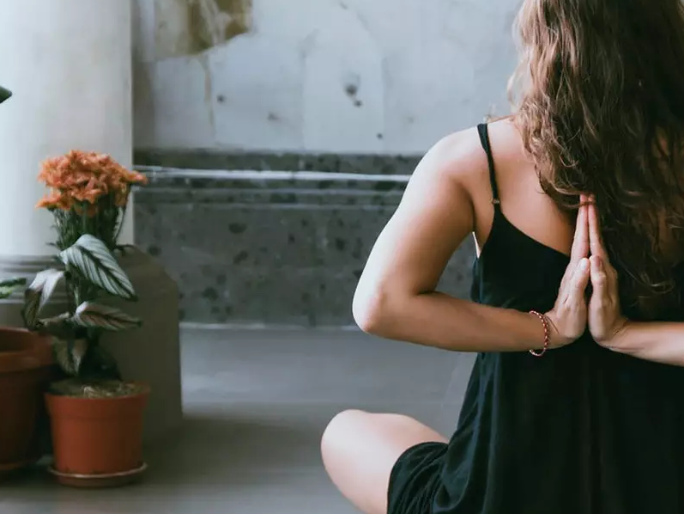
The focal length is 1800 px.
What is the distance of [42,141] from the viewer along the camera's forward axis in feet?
13.3

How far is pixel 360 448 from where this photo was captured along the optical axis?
3142mm

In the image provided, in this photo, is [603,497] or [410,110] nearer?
[603,497]

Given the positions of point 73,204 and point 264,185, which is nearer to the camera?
point 73,204

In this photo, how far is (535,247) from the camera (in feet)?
8.79

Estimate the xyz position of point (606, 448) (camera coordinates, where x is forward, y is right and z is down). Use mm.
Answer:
(2721, 400, 289)

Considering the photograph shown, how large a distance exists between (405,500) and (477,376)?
25 centimetres

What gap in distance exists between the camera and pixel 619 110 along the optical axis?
2597 mm

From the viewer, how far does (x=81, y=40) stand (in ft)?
13.4

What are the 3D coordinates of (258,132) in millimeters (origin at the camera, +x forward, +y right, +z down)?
(5669, -263, -392)

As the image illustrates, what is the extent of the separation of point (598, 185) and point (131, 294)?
4.27ft

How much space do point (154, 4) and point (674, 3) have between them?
325 cm

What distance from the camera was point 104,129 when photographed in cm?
412

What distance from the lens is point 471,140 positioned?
269cm

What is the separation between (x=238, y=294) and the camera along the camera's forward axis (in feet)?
18.6

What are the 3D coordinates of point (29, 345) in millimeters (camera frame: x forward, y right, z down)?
(3841, -667, 190)

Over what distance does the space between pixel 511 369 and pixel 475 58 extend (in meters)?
2.95

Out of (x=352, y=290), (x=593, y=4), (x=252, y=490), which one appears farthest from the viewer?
(x=352, y=290)

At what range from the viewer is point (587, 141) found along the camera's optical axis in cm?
260

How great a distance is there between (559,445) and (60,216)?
1444 millimetres

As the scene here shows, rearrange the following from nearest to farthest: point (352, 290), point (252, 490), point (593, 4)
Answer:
point (593, 4) → point (252, 490) → point (352, 290)

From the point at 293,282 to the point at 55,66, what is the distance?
1734 millimetres

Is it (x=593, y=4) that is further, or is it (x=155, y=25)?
(x=155, y=25)
